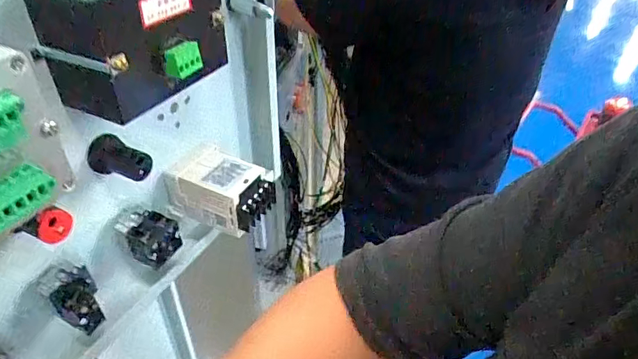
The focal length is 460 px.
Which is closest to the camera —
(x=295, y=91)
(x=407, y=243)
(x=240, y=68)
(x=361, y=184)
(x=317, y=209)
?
(x=407, y=243)

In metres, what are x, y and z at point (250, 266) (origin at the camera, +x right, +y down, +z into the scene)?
(-0.201, 0.256, 1.358)

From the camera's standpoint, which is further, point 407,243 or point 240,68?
point 240,68

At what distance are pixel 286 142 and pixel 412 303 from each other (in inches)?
35.68

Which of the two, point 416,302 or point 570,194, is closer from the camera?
point 570,194

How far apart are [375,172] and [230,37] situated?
61.3 cm

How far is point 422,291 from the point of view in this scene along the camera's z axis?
0.904 feet

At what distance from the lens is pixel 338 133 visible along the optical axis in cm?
147.5

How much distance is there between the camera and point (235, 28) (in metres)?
0.415

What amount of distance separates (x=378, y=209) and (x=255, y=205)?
26.02 inches

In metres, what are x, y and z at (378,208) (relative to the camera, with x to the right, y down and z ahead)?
(0.130, 0.063, 1.013)

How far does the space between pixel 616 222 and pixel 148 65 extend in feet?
0.831

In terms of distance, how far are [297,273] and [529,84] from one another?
82.0 cm

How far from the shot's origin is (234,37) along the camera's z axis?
0.424m

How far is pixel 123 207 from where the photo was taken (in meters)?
0.357

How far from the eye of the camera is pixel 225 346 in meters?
1.334

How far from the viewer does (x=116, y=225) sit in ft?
1.131

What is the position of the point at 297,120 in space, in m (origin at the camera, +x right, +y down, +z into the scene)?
(-0.061, -0.165, 1.298)

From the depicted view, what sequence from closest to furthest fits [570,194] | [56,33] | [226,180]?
[570,194]
[56,33]
[226,180]

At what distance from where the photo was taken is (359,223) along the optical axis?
1.037m

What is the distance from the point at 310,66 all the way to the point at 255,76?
3.460 ft

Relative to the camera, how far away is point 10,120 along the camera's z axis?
17.2 centimetres

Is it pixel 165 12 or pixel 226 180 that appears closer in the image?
pixel 165 12
